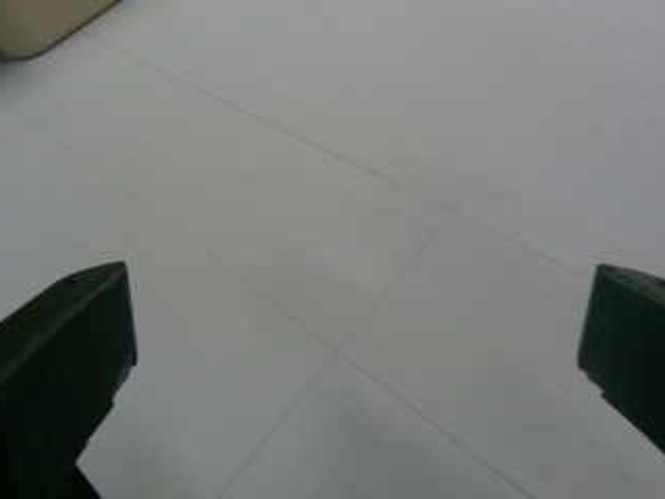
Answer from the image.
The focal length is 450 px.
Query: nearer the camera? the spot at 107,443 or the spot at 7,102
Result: the spot at 107,443
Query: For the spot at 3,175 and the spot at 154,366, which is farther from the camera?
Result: the spot at 3,175
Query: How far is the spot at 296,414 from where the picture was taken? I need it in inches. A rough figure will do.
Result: approx. 7 inches
